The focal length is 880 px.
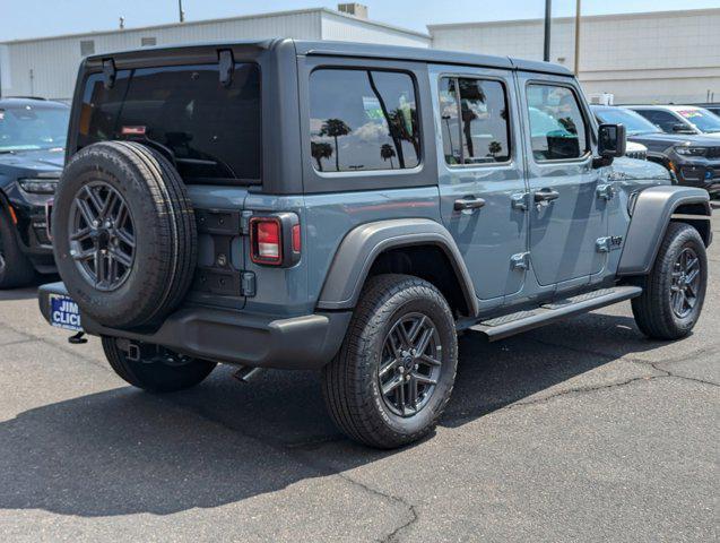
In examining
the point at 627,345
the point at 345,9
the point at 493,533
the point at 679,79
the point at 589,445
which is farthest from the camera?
the point at 679,79

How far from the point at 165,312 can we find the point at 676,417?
2716 millimetres

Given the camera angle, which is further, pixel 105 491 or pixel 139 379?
pixel 139 379

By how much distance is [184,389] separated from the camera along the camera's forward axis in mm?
5172

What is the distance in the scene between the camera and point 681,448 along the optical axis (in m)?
4.21

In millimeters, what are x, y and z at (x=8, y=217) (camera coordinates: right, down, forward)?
(-3215, -491, 8016)

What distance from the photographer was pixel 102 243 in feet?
12.8

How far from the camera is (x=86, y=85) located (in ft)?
15.1

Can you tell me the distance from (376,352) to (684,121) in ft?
45.9

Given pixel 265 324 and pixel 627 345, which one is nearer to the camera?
pixel 265 324

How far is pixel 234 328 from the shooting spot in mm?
3771

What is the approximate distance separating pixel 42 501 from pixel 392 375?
165 cm

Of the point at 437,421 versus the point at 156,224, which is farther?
the point at 437,421

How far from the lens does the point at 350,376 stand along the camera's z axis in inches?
154

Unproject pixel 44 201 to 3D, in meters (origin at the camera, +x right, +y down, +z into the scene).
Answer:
(-2.83, -0.62, 7.87)

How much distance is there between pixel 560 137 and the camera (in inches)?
214

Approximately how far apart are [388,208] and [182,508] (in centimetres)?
162

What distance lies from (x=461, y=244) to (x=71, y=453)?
2172mm

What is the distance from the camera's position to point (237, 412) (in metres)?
4.78

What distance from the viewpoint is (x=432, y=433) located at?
4438mm

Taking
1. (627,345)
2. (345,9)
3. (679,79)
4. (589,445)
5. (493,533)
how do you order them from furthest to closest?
(679,79)
(345,9)
(627,345)
(589,445)
(493,533)

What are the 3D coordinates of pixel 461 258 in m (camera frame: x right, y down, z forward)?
(0.51, -0.07, 4.43)

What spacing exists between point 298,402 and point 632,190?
2.73 m
